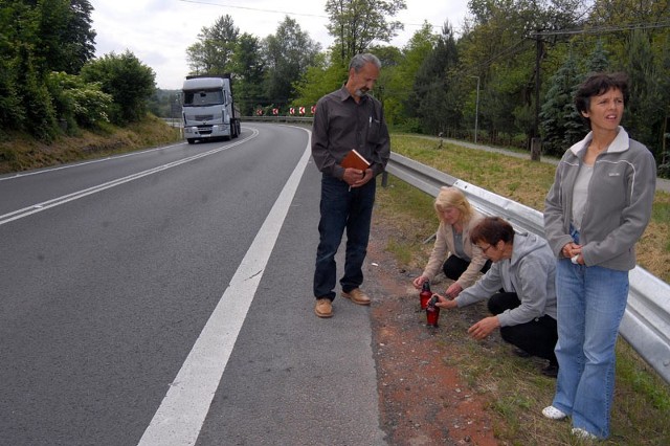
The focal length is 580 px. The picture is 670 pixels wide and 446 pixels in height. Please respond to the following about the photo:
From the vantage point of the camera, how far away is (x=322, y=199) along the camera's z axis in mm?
4586

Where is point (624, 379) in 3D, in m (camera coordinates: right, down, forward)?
(1.81, 0.98, 3.63)

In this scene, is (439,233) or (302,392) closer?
(302,392)

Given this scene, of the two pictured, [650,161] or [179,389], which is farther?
[179,389]

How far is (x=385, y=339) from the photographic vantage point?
13.2ft

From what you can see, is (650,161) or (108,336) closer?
(650,161)

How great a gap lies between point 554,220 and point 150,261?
433cm

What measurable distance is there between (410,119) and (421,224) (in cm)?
5862

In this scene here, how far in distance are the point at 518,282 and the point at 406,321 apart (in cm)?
98

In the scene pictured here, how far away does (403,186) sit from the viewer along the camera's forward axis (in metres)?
11.5

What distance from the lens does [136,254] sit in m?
6.21

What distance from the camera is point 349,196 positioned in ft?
15.0

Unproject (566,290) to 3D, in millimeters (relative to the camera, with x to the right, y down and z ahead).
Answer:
(1146, 334, 2873)

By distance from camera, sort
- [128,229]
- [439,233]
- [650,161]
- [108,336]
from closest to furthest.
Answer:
1. [650,161]
2. [108,336]
3. [439,233]
4. [128,229]

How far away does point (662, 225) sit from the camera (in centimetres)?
827

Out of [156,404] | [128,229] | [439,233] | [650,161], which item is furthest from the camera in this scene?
[128,229]

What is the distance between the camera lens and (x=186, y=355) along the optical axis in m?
3.69

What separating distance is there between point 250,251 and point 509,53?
42.8 meters

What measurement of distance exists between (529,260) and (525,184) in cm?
1042

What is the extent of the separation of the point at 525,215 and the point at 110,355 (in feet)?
10.2

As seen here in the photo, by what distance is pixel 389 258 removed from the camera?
6250 millimetres

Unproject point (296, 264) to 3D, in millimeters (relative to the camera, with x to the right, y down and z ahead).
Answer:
(-388, 420, 5902)

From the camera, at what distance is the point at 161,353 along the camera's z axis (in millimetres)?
3738
